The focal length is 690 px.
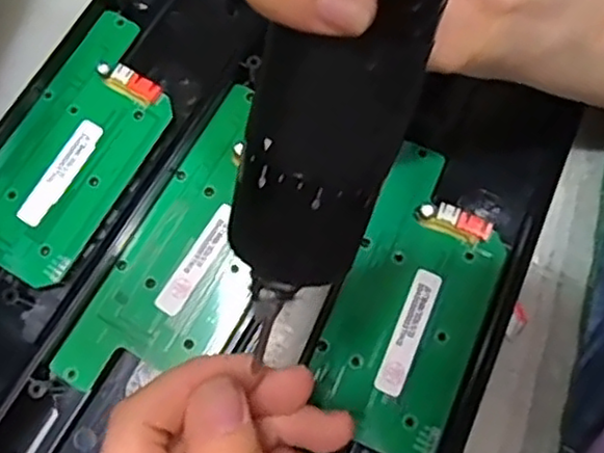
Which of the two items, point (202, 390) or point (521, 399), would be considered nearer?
point (202, 390)

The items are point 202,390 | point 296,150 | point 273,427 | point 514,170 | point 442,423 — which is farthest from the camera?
point 514,170

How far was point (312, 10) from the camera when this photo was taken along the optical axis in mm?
122

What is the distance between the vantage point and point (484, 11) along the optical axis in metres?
0.15

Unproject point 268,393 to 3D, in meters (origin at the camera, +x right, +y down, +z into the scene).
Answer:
(-0.011, 0.051, 0.220)

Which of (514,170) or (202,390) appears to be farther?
(514,170)

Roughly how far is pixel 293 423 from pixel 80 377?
93mm

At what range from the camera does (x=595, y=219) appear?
0.30 m

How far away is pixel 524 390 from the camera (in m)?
0.28

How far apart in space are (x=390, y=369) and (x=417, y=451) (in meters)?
0.03

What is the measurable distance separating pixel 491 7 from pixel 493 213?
15.1 centimetres

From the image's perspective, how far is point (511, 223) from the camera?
292mm

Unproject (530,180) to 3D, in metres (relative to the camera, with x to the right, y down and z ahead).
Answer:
(0.096, -0.020, 0.297)

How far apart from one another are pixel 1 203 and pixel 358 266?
14.8 centimetres

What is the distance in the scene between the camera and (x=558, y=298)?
0.965 ft

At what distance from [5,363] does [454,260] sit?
182 mm

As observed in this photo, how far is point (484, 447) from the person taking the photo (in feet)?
0.91

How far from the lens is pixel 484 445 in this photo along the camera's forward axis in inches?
10.97

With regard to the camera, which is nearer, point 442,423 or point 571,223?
point 442,423

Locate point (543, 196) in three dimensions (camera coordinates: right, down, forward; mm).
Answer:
(101, -13, 297)

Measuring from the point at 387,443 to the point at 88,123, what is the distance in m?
0.17

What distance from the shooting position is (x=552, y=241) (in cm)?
29.7

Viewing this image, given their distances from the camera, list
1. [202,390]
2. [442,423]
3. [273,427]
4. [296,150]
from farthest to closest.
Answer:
[442,423] → [273,427] → [202,390] → [296,150]
